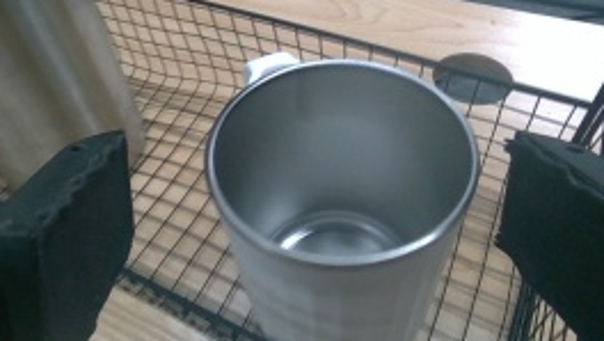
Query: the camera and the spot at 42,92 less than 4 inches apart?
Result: No.
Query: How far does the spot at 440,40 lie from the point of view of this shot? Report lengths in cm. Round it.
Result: ~35 centimetres.
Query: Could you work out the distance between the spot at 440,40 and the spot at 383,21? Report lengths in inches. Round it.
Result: ~2 inches.
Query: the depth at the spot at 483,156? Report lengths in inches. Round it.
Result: ~11 inches.
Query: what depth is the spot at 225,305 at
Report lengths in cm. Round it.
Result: ~24 centimetres.
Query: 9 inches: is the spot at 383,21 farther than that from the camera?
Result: Yes.
